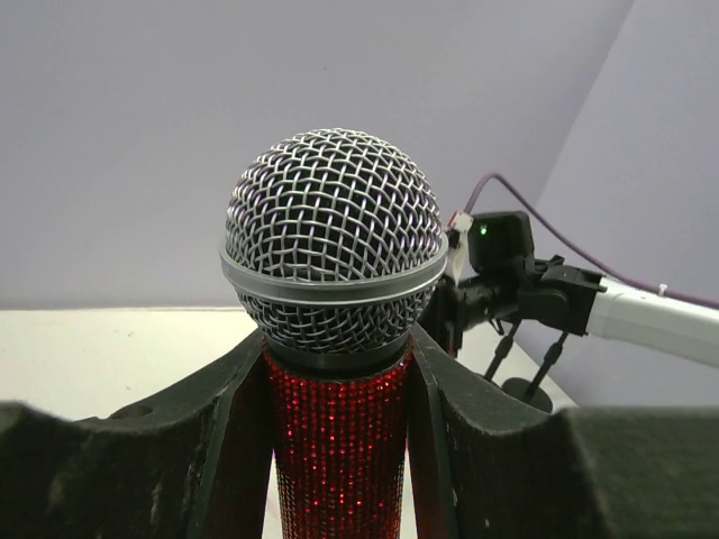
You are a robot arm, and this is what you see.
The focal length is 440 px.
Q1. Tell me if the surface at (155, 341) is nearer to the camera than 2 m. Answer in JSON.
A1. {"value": true}

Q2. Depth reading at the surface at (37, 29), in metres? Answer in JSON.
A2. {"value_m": 0.577}

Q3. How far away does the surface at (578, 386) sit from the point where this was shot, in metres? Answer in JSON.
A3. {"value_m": 1.006}

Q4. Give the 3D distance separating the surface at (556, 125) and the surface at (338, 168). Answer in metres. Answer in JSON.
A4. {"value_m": 1.088}

